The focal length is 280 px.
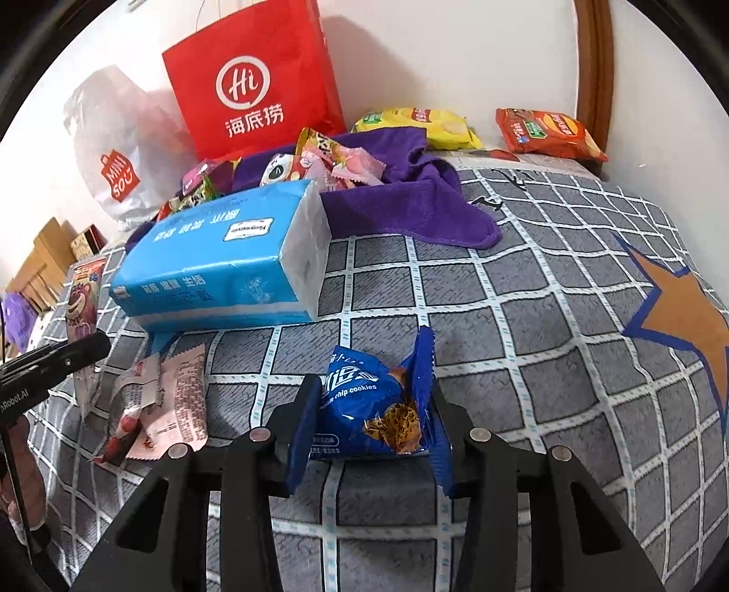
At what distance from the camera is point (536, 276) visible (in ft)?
0.51

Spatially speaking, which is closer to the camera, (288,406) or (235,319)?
(288,406)

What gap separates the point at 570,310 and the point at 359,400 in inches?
5.09

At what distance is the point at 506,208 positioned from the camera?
0.20 meters

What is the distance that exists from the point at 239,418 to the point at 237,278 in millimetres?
71

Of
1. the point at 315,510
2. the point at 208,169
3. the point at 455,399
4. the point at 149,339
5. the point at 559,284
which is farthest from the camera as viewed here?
the point at 208,169

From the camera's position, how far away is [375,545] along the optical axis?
3.05 inches

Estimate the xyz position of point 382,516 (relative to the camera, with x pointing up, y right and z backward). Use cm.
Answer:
(-7.8, 0.5, -8.5)

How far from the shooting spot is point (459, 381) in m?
0.12

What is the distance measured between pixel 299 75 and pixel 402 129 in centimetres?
15.9

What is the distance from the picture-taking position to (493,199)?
0.22 metres

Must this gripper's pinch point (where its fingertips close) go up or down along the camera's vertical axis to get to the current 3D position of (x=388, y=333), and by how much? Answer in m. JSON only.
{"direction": "up", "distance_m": 0.024}

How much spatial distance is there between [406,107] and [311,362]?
45.5cm

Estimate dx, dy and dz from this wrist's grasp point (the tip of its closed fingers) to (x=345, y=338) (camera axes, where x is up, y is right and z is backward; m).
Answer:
(0.021, -0.015, -0.021)

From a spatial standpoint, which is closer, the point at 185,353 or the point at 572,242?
the point at 185,353

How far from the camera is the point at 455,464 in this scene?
68mm

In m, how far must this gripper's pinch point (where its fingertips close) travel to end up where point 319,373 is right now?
0.03

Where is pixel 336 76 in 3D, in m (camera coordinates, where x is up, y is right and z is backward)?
(0.388, -0.055, -0.344)

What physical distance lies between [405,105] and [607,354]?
46.7 cm

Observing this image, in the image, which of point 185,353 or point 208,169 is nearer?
point 185,353

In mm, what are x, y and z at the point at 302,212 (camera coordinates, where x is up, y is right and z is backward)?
(54, -38, -148)

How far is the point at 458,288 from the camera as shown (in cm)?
16.3

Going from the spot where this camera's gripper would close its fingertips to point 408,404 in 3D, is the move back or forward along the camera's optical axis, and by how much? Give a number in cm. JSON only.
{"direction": "back", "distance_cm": 2.9}

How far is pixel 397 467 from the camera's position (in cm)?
10.0

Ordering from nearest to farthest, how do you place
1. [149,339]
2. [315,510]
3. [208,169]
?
[315,510], [149,339], [208,169]

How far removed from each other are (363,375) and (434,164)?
186 mm

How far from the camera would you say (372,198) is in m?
0.19
